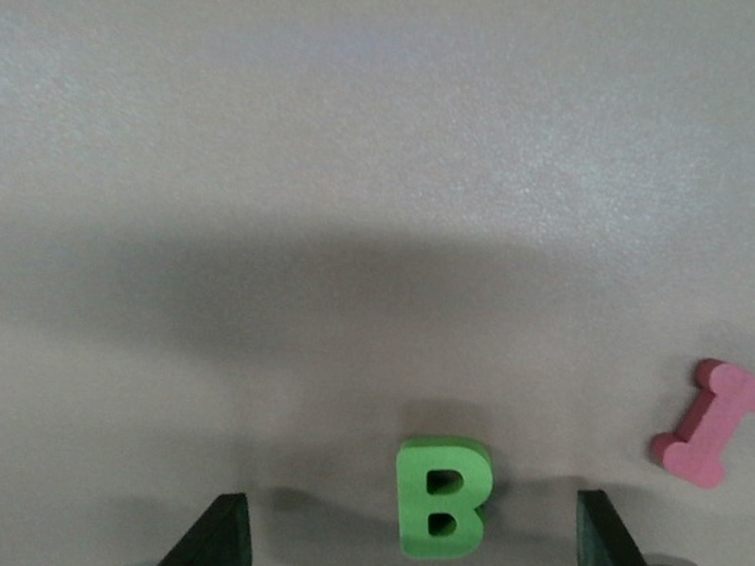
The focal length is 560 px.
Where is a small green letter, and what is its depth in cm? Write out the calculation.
Location: (443, 470)
Edges: (444, 437), (444, 558)
Apparent size = 558 - 437 = 121 px
True size ≈ 3.2 cm
Distance from the camera = focal length × true size / apparent size = 560 × 3.2 / 121 = 14.8 cm
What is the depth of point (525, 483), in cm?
15.1
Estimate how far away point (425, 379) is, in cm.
14.7
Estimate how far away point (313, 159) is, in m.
0.14
